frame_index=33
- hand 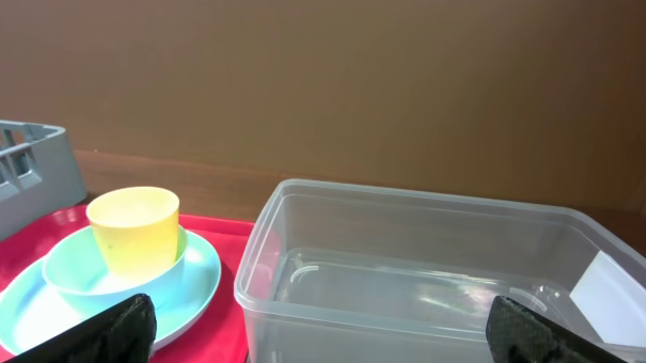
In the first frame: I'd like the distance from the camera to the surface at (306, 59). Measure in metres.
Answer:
Around 0.539 meters.
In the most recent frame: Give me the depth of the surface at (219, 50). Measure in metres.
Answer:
Close to 0.551 meters.
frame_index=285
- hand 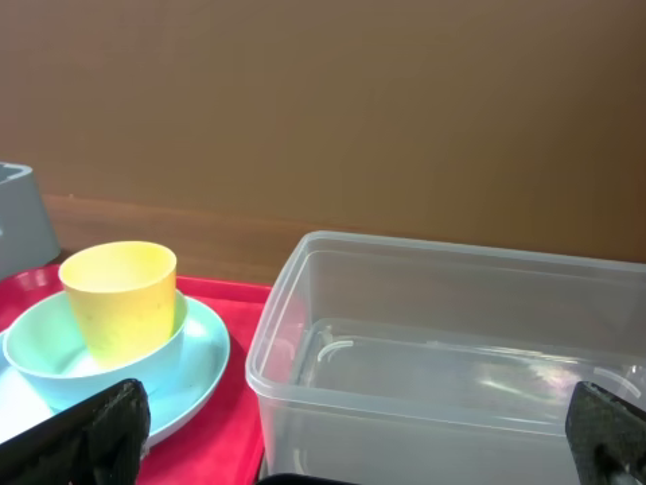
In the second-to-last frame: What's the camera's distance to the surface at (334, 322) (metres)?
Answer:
About 0.203 meters.
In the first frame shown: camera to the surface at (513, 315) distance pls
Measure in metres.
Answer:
Its depth is about 0.083 meters.
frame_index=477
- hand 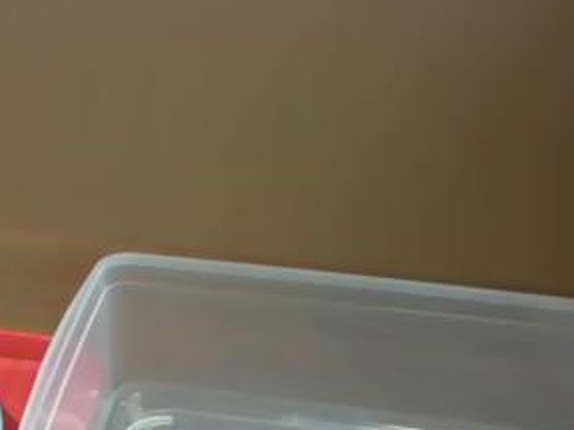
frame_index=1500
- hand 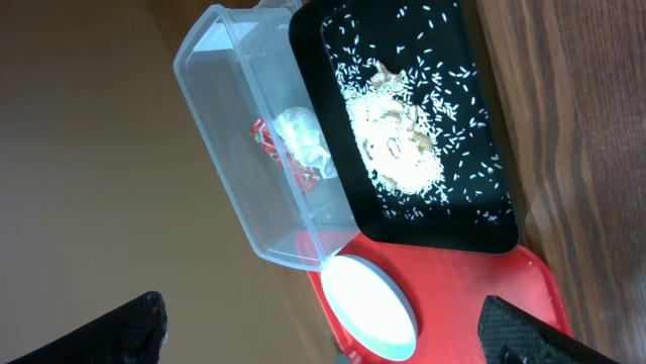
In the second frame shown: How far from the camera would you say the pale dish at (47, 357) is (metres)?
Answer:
It's 0.335 meters away.
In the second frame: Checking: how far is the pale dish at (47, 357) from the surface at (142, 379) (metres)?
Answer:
It's about 0.088 meters.
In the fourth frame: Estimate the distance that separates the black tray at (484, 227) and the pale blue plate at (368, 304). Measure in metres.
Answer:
Around 0.266 meters.
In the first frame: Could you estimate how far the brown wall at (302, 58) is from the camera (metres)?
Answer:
That's 0.540 meters.
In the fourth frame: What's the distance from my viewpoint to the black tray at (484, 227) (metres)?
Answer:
I'd say 0.319 meters.
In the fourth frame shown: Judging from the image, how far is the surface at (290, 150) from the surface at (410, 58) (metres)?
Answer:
About 0.191 meters.
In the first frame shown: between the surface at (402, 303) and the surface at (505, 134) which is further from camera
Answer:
The farther one is the surface at (505, 134).
